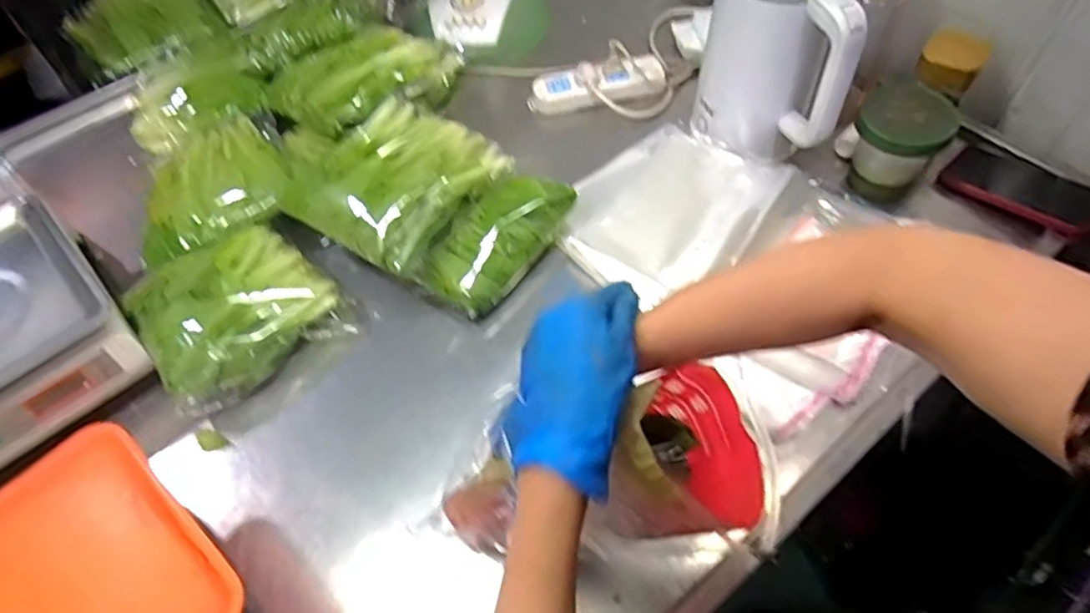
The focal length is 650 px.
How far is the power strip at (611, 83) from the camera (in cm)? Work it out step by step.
Endpoints: (529, 98), (663, 72)
True size ≈ 19.1 cm
Apparent size = √((663 - 529)² + (98 - 72)²) = 136 px
Distance = focal length · true size / apparent size = 650 · 19.1 / 136 = 91.3 cm
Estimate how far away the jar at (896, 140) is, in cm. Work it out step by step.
Endpoints: (933, 90), (851, 189)
True size ≈ 14.9 cm
Apparent size = √((933 - 851)² + (189 - 90)²) = 129 px
Distance = focal length · true size / apparent size = 650 · 14.9 / 129 = 75.1 cm
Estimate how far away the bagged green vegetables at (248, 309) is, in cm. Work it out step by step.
Endpoints: (158, 374), (335, 282)
True size ≈ 22.1 cm
Apparent size = √((335 - 158)² + (374 - 282)²) = 199 px
Distance = focal length · true size / apparent size = 650 · 22.1 / 199 = 72.2 cm
